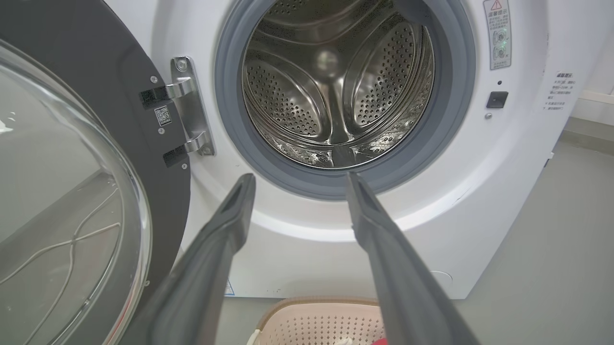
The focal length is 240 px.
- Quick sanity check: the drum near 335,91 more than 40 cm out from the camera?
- yes
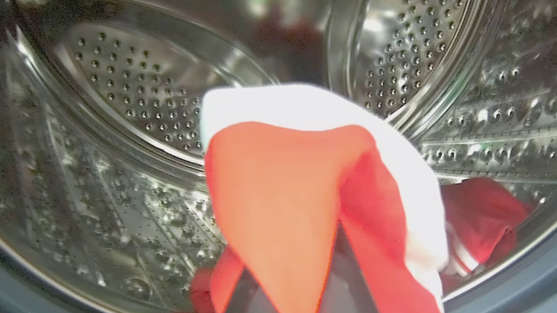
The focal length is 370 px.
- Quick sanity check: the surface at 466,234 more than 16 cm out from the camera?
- yes
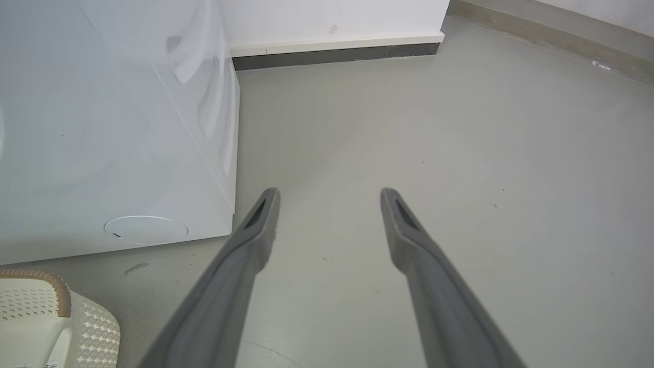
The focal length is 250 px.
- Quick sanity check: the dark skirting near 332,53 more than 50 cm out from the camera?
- yes
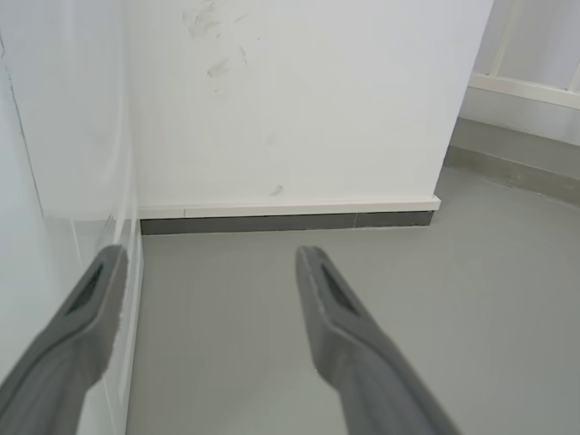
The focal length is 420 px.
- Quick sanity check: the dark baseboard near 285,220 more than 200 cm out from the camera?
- no
